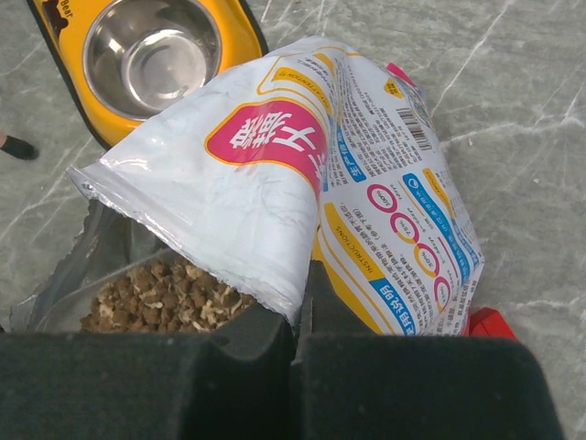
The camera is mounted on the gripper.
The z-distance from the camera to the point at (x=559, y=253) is 37.8 centimeters.
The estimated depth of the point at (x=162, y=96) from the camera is 43.4 centimeters.
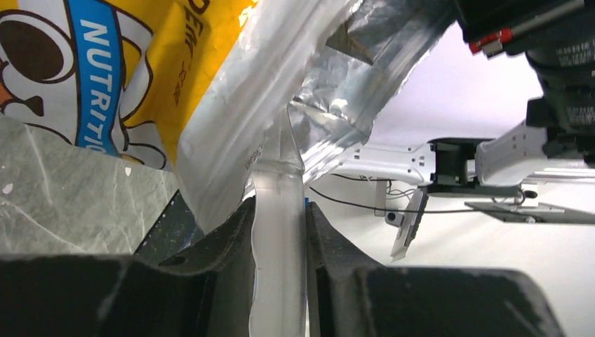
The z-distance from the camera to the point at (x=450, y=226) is 116.9 centimeters.
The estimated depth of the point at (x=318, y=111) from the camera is 17.6 centimeters.
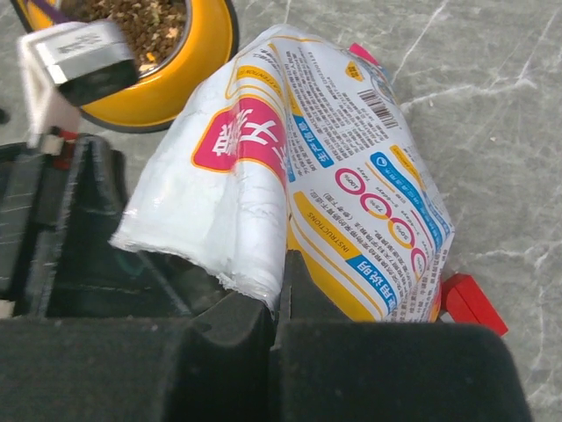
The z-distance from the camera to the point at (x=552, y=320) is 38.1 centimeters.
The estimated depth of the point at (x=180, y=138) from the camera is 17.6 centimeters.
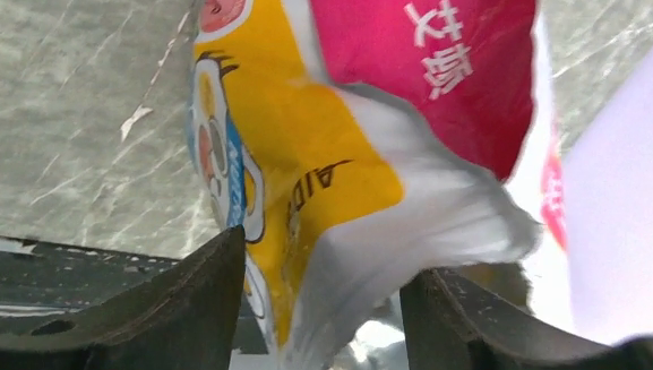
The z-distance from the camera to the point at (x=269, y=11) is 21.4 centimeters.
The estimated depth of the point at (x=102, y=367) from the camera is 6.1 centimeters.
